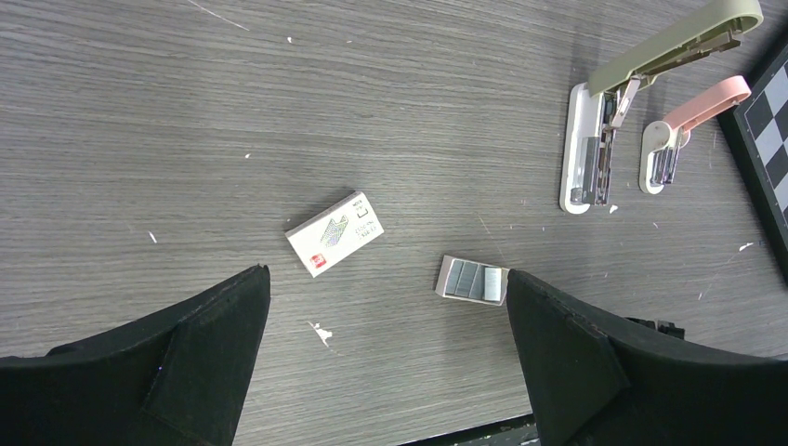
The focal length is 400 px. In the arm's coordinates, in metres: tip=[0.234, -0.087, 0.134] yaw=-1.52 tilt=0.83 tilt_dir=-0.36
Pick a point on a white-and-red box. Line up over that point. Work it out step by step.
White-and-red box: at (334, 232)
Going straight down, the gripper lands at: (320, 234)
Gap right in the image ≈ 0.009 m
Gap up in the image ≈ 0.001 m
Image right, in the arm's axes = (cos(yaw), sin(yaw)) = (cos(-1.52), sin(-1.52)) = (0.051, -0.999)
Image up, in the arm's axes = (-sin(yaw), cos(yaw)) = (0.999, 0.051)
Move = gap right * image right + gap up * image up = 0.009 * (0.051, -0.999) + 0.001 * (0.999, 0.051) = (0.001, -0.009) m
New position = tip + move = (0.234, -0.087) + (0.001, -0.009) = (0.235, -0.096) m
Length of the move = sqrt(0.001^2 + (-0.009)^2) = 0.009 m
Lined up before the move (within 0.02 m)? 0.009 < 0.02, so yes
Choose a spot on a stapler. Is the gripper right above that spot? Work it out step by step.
Stapler: at (595, 140)
Going straight down, the gripper lands at: (320, 234)
Gap right in the image ≈ 0.212 m
Gap up in the image ≈ 0.062 m
Image right, in the arm's axes = (cos(yaw), sin(yaw)) = (cos(-1.52), sin(-1.52)) = (0.051, -0.999)
Image up, in the arm's axes = (-sin(yaw), cos(yaw)) = (0.999, 0.051)
Move = gap right * image right + gap up * image up = 0.212 * (0.051, -0.999) + 0.062 * (0.999, 0.051) = (0.073, -0.209) m
New position = tip + move = (0.234, -0.087) + (0.073, -0.209) = (0.307, -0.296) m
Length of the move = sqrt(0.073^2 + (-0.209)^2) = 0.221 m
Lined up (within 0.02 m)? 0.221 >= 0.02, so no
